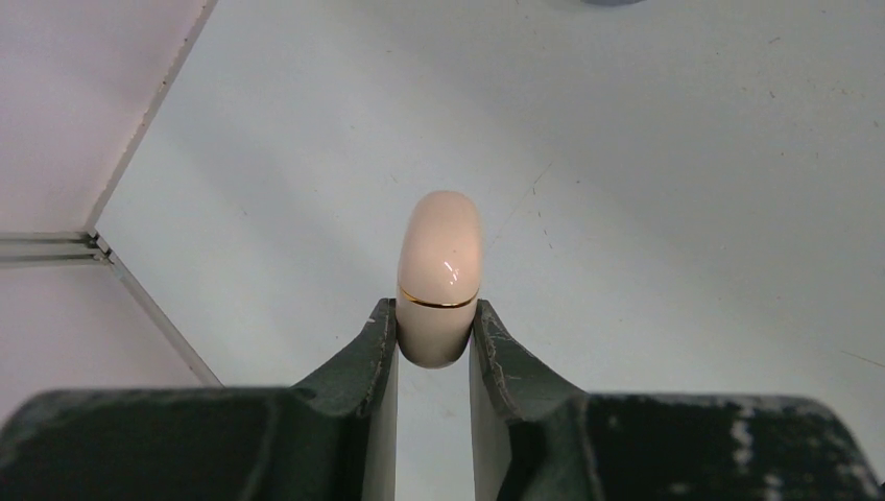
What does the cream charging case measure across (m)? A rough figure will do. 0.02 metres.
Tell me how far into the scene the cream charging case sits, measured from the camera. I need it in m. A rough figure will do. 0.12 metres.
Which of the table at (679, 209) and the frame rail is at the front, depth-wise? The table.
